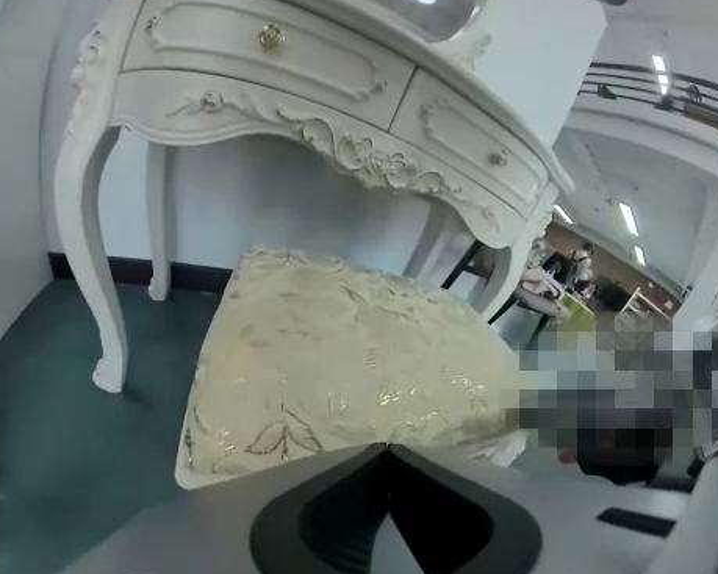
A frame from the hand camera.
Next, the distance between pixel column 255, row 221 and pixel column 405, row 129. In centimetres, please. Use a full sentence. The 3D distance between pixel column 255, row 221 and pixel column 405, row 129 comes to 62.0cm.
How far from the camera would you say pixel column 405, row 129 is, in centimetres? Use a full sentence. Pixel column 405, row 129 lies at roughly 37.1cm from the camera.
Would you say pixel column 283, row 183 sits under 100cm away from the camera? Yep
